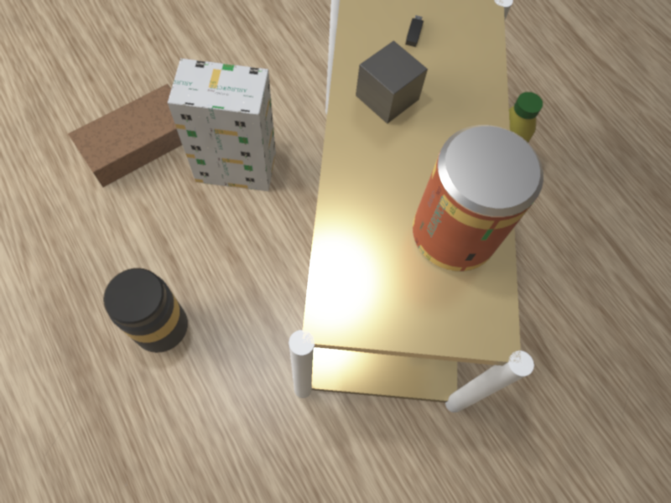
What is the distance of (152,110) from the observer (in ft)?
2.418

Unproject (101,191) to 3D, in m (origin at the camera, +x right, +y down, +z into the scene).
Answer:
(-0.305, -0.078, 0.729)

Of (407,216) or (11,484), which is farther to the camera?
(11,484)

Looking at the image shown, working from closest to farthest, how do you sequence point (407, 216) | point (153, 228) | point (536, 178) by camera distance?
point (536, 178), point (407, 216), point (153, 228)

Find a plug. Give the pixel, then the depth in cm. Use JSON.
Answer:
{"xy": [414, 31], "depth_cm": 56.6}

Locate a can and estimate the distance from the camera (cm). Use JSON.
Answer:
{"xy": [475, 196], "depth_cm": 37.4}

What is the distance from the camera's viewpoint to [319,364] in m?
0.639

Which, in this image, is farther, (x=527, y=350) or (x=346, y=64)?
(x=527, y=350)

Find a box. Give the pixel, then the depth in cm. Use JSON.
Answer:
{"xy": [225, 122], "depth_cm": 61.0}

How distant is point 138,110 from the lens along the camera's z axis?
73.6 cm

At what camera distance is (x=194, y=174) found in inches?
28.44

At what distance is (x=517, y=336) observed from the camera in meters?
0.451

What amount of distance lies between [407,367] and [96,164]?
0.457 metres

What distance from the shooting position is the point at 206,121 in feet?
2.005

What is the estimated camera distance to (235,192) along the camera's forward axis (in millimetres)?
738

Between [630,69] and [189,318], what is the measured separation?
74.7cm

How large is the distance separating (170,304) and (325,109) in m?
0.370

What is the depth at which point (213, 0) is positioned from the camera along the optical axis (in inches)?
34.27

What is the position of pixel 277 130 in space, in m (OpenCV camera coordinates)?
(-0.081, -0.169, 0.780)

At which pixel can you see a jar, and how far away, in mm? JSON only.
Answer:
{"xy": [145, 309], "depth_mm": 548}

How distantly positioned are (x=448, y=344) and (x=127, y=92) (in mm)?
599
